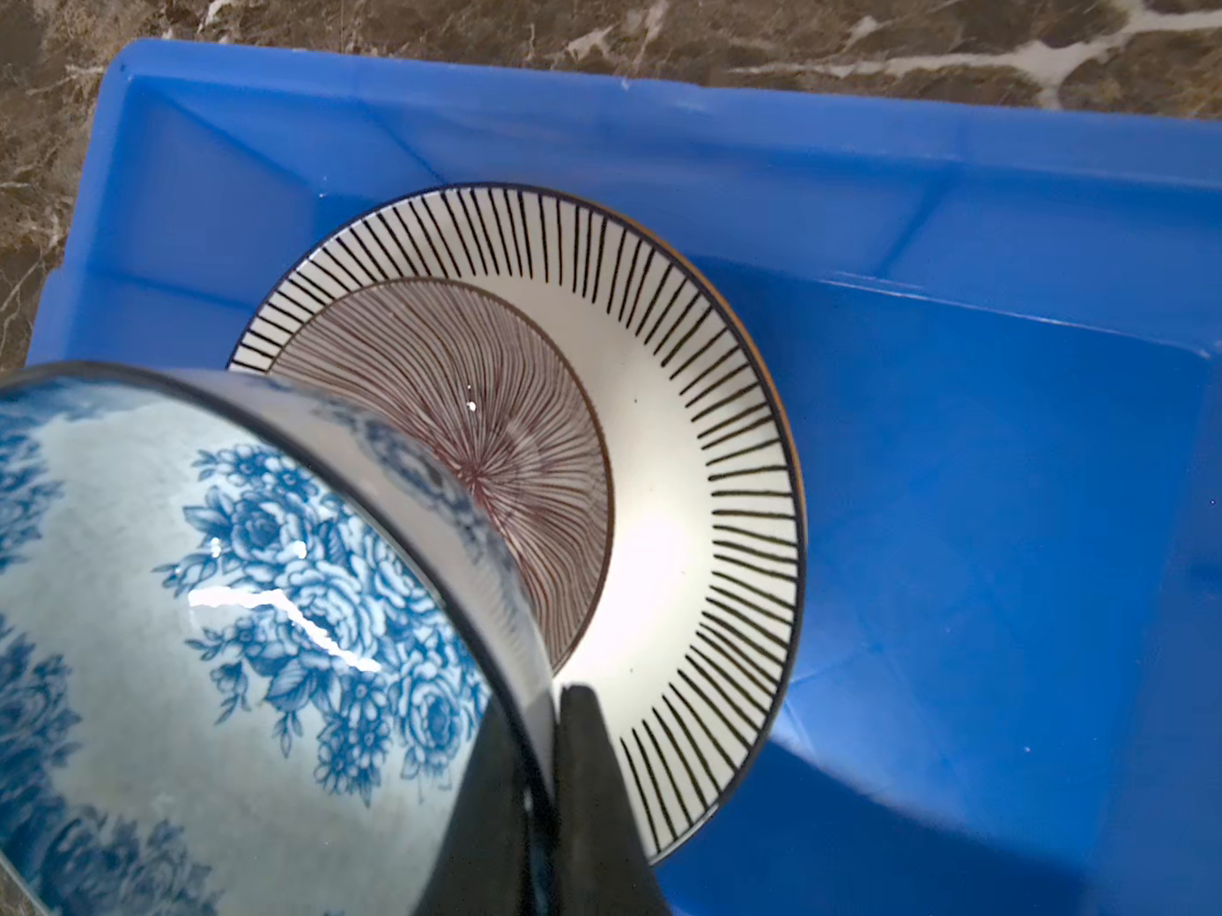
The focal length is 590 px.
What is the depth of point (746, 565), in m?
0.166
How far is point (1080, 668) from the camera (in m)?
0.175
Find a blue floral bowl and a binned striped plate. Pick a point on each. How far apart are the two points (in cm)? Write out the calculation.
Blue floral bowl: at (218, 622), depth ≈ 13.8 cm
Binned striped plate: at (670, 475), depth ≈ 18.9 cm
Difference in the image plane ≈ 11.9 cm
Depth difference = 18.9 - 13.8 = 5.1 cm
Straight-line distance = √(difference in the image plane² + depth difference²) = √(11.9² + 5.1²) = 12.9 cm
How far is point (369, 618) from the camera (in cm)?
13.8
